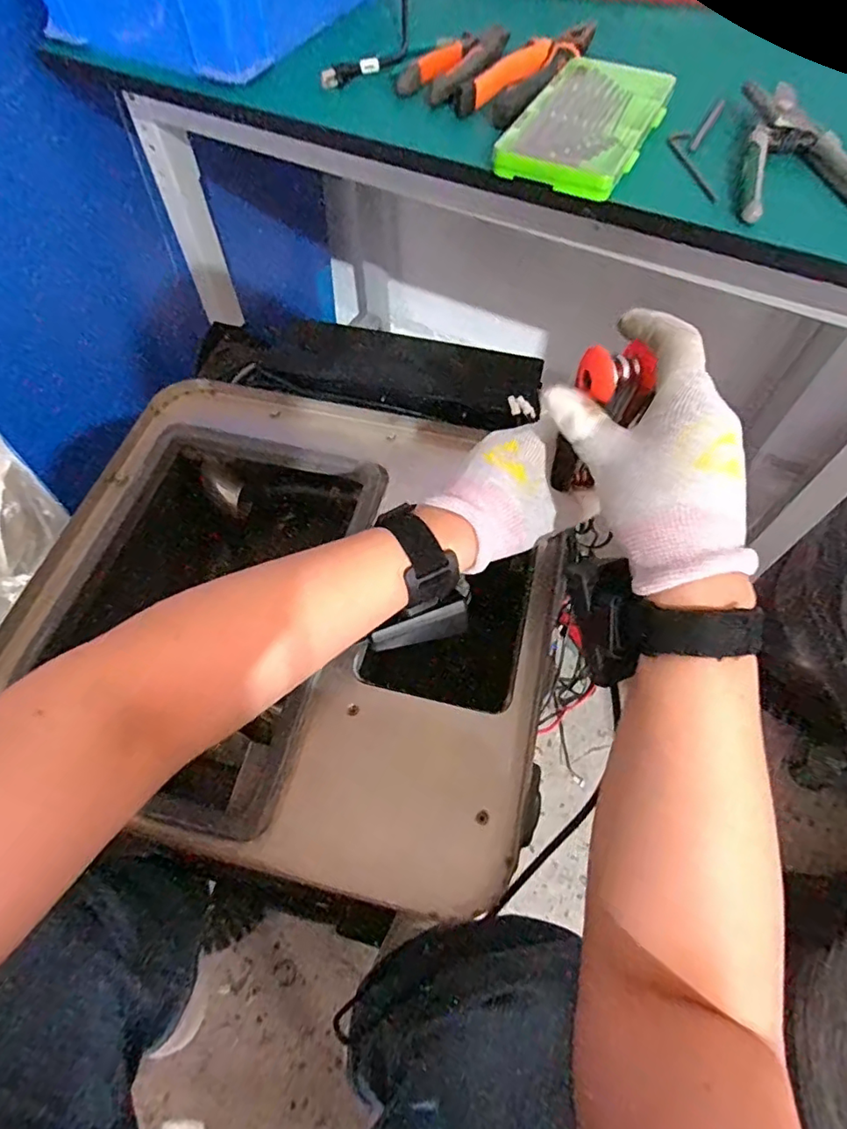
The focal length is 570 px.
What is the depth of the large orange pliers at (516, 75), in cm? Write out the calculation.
Edges: (491, 122), (594, 23)
Real size across the line of sight ≈ 13.3 cm
Size in the image = √((594 − 491)² + (122 − 23)²) = 143 px
Depth = focal length × real size ÷ size in the image = 570 × 13.3 ÷ 143 = 53.0 cm
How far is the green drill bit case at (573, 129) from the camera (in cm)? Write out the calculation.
Edges: (494, 174), (675, 78)
Real size across the line of sight ≈ 17.2 cm
Size in the image = √((675 − 494)² + (174 − 78)²) = 205 px
Depth = focal length × real size ÷ size in the image = 570 × 17.2 ÷ 205 = 47.8 cm
